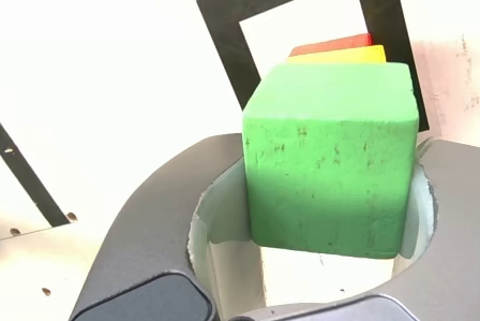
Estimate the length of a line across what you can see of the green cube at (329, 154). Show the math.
True span ≈ 3.8 cm
Opposite edges: (243, 146), (414, 163)
Apparent span = √((414 - 243)² + (163 - 146)²) = 172 px
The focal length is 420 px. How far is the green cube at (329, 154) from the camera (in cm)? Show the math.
Distance = focal length · true span / apparent span = 420 · 3.8 / 172 = 9.3 cm
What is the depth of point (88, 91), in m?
0.264
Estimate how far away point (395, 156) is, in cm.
9.0
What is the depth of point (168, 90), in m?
0.252
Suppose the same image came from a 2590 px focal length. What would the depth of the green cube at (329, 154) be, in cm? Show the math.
Distance = focal length · true span / apparent span = 2590 · 3.8 / 172 = 57.2 cm
